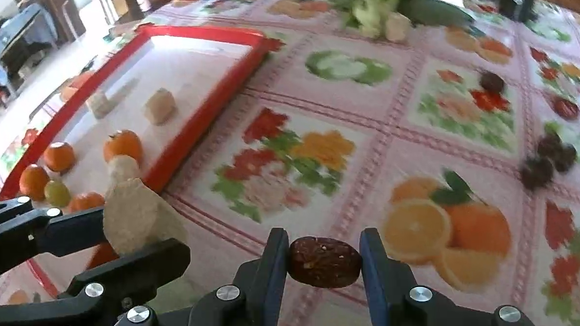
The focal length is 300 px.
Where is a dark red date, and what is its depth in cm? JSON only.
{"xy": [326, 262], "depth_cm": 10.7}
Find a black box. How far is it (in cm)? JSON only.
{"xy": [521, 3], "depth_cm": 32.3}
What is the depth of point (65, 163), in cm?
21.3
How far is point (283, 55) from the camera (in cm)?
30.1
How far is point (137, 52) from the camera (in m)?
0.329
